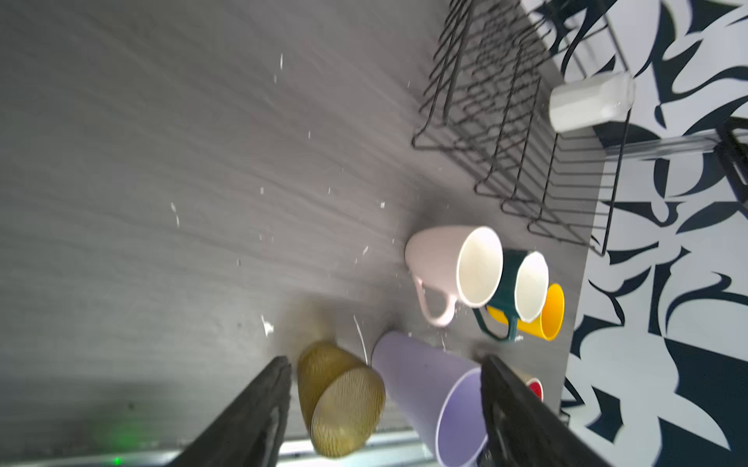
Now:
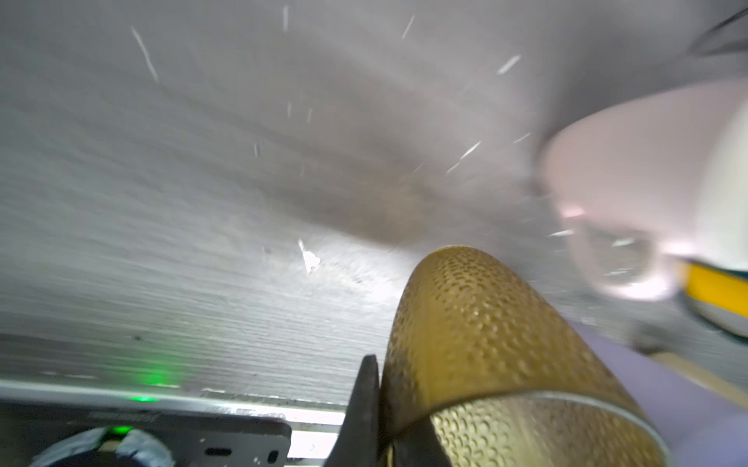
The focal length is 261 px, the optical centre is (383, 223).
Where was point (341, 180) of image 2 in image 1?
[290, 275]
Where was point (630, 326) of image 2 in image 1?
[469, 344]
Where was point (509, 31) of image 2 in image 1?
[382, 189]
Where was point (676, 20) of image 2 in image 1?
[462, 178]
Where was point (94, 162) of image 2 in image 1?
[125, 280]
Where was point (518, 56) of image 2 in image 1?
[387, 200]
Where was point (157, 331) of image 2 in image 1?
[148, 399]
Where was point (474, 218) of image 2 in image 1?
[370, 289]
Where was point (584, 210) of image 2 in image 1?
[423, 282]
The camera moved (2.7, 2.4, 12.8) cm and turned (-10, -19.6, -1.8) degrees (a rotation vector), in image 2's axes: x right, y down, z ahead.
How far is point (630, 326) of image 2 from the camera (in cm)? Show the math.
In image 1: (469, 344)
Lens distortion: small
Without the rotation = (469, 344) rotated by (10, 19.6, 1.8) degrees = (570, 313)
Shift in x = 570 - 630 = -60 px
Pixels from centre = 570 - 383 = 187 px
Depth = (focal length × move right - pixels from centre × move ahead) / shift = (261 × 2.7 - 187 × 12.8) / (-60) = (704.7 - 2393.6) / (-60) = -1688.9 / (-60) = 28.1 cm
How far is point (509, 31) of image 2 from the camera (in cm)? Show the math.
In image 1: (382, 189)
Lens distortion: small, but non-square pixels can throw off triangulation
Estimated depth ≈ 17.4 cm
